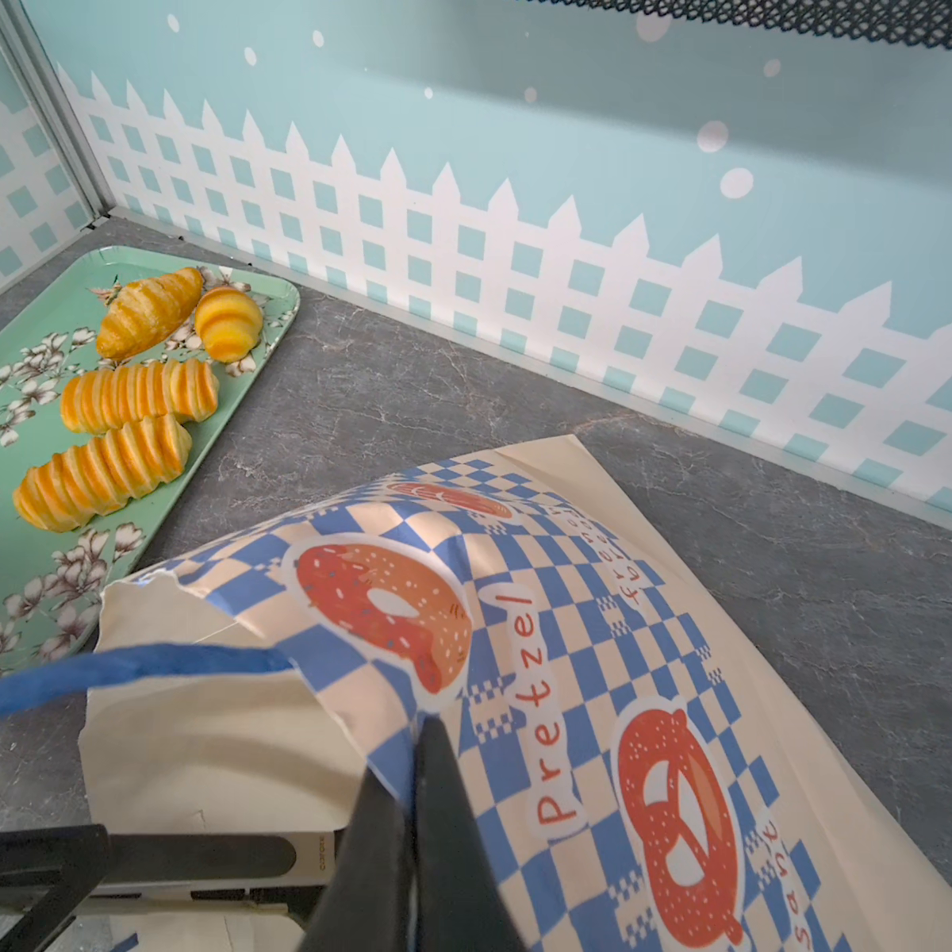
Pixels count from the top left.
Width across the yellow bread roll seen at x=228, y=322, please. The yellow bread roll seen at x=228, y=322 has a width of 0.072 metres.
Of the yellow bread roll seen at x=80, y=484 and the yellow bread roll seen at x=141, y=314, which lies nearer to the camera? Comparing the yellow bread roll seen at x=80, y=484 with the yellow bread roll seen at x=141, y=314, the nearer to the camera is the yellow bread roll seen at x=80, y=484.
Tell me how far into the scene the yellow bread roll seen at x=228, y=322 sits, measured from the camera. From the lens, the yellow bread roll seen at x=228, y=322 is about 0.563 metres away.
